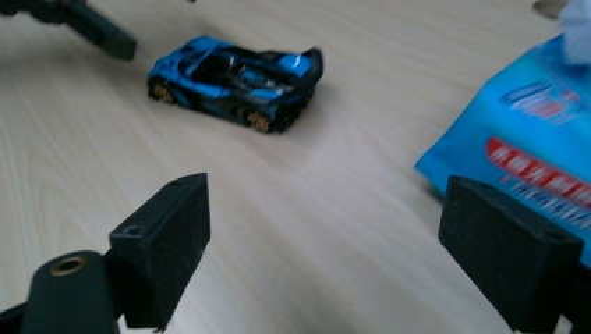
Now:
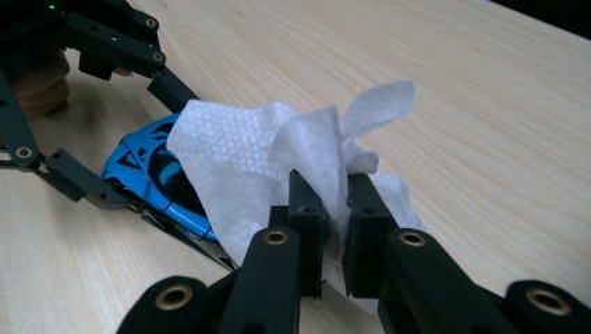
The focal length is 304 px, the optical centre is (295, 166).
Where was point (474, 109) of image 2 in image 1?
[417, 21]
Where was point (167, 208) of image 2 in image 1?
[193, 86]
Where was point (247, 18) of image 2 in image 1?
out of view
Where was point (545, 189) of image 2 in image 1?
[465, 63]
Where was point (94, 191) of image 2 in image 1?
moved
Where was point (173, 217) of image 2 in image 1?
[198, 91]
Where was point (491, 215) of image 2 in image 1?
[422, 81]
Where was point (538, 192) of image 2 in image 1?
[459, 65]
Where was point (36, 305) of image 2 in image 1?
[119, 155]
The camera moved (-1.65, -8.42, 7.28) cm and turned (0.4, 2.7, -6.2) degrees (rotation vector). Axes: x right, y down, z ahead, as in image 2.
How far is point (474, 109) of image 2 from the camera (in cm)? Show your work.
Match in image 1: (417, 21)
Lens distortion: small
With the camera's turn undone = (417, 21) rotated by (-0.4, -2.7, 6.2) degrees = (415, 39)
Disparity in y = 39 - 109 = -70 px
Pixels from centre = 39 - 166 = -127 px
Depth = (focal length × move down - pixels from centre × move ahead) / disparity = (304 × (-8.42) - (-127) × 7.28) / (-70) = (-2559.68 - (-924.56)) / (-70) = -1635.12 / (-70) = 23.4 cm
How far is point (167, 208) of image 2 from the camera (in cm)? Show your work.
Match in image 1: (193, 86)
Lens distortion: small
With the camera's turn undone = (193, 86) rotated by (-0.4, -2.7, 6.2) degrees = (186, 75)
Disparity in y = 75 - 208 = -133 px
Pixels from centre = 75 - 166 = -91 px
Depth = (focal length × move down - pixels from centre × move ahead) / disparity = (304 × (-8.42) - (-91) × 7.28) / (-133) = (-2559.68 - (-662.48)) / (-133) = -1897.2 / (-133) = 14.3 cm
